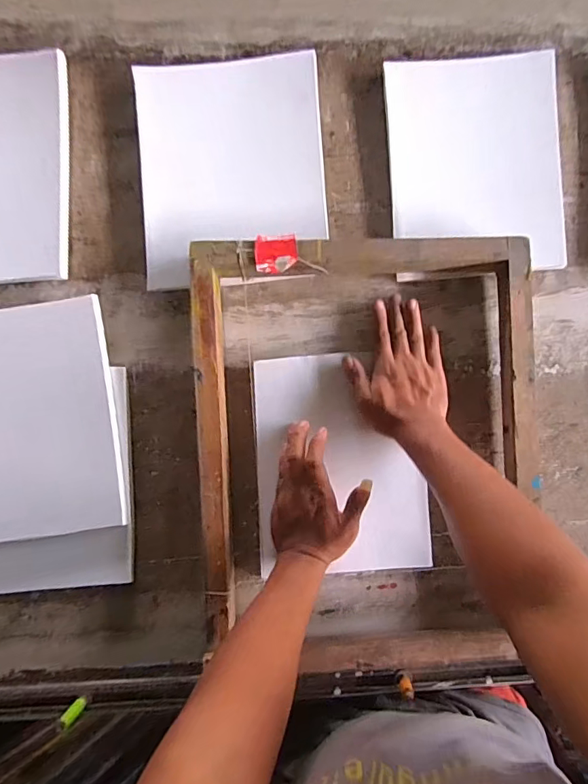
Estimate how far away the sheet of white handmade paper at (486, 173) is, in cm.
60.4
